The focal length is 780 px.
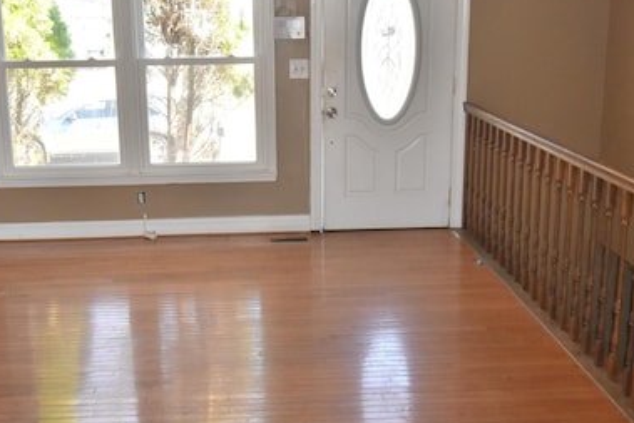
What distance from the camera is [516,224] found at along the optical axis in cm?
454

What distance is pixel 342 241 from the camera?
534cm

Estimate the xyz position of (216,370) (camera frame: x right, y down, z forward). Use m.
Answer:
(-0.43, 0.68, 3.29)

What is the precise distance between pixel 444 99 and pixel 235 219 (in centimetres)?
168

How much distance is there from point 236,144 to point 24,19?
1633mm

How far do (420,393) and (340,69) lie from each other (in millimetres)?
2842

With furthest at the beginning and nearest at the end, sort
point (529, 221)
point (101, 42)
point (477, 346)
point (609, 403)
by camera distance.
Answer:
1. point (101, 42)
2. point (529, 221)
3. point (477, 346)
4. point (609, 403)

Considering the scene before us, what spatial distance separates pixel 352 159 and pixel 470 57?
1.06 m

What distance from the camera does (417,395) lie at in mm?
3084

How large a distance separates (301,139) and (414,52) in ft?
3.15

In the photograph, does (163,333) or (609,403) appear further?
(163,333)

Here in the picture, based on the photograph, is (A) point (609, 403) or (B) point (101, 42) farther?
(B) point (101, 42)

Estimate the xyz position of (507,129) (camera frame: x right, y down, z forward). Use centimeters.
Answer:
(108, -46, 452)

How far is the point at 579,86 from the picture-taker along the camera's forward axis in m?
5.52

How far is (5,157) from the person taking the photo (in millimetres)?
5246

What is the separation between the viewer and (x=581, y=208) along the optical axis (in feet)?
11.6

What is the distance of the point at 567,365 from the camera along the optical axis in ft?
11.0

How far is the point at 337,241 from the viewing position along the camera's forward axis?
5345 mm

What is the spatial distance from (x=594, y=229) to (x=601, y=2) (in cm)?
268

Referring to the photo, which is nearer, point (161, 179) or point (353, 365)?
point (353, 365)

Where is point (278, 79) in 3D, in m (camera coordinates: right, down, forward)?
(-0.26, -0.90, 5.32)

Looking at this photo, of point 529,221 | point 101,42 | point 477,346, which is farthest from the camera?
point 101,42

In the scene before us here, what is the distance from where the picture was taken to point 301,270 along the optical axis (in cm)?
470
